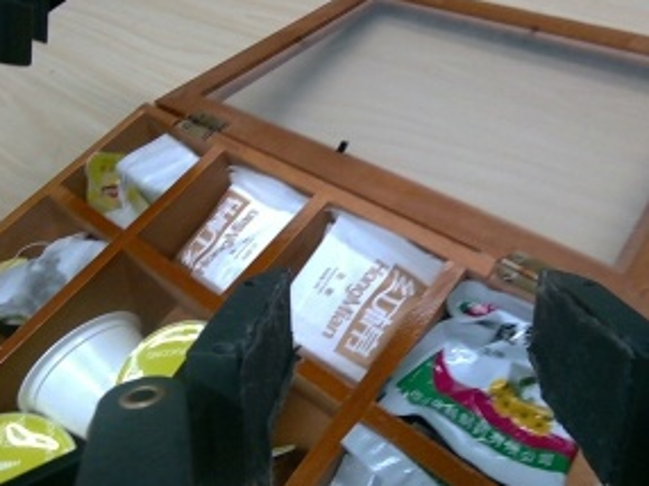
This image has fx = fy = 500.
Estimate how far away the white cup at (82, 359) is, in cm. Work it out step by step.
Actual size ≈ 4.3 cm
Endpoints: (50, 416), (109, 314)
Size in pixels = √((109 - 50)² + (416 - 314)²) = 118 px
Depth = focal length × actual size / size in pixels = 500 × 4.3 / 118 = 18.2 cm
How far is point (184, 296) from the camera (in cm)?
18.8
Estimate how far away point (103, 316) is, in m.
0.19
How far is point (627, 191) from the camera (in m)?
0.24
